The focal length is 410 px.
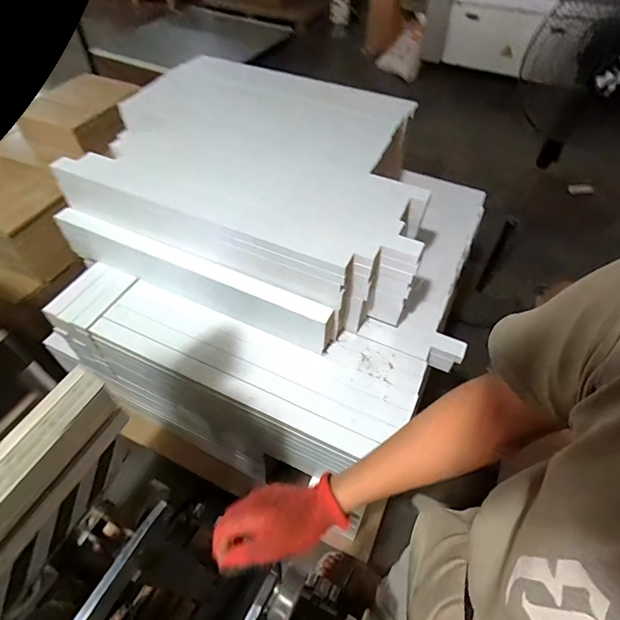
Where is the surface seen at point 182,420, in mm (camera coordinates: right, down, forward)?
(-364, 313, 1177)

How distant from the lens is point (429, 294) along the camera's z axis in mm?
1107

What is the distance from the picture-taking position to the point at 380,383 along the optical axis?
92.3 centimetres

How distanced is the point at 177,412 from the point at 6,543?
2.711 feet

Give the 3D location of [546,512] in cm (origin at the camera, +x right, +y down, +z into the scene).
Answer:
(13.0, 11.1, 22.7)

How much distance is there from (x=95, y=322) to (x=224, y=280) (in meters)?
0.359

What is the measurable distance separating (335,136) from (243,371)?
2.327 ft

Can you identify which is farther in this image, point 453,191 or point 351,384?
point 453,191

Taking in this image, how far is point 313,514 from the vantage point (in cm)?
46.4

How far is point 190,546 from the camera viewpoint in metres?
0.851

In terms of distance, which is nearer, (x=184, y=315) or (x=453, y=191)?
(x=184, y=315)

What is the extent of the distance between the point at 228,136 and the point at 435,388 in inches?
38.39

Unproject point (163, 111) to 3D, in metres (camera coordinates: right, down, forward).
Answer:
(-0.440, -0.595, 1.240)

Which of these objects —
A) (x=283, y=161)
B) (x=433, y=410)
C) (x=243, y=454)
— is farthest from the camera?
(x=283, y=161)

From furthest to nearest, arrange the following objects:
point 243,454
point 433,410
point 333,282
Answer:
point 243,454
point 333,282
point 433,410

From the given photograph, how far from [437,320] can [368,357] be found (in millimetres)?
207

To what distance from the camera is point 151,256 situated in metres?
0.998

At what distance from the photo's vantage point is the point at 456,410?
44.1 centimetres

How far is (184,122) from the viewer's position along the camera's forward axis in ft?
4.154

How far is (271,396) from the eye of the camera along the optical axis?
2.955ft

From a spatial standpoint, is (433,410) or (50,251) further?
(50,251)

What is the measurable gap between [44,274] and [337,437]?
4.038 ft

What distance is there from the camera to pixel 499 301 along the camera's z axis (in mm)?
1912
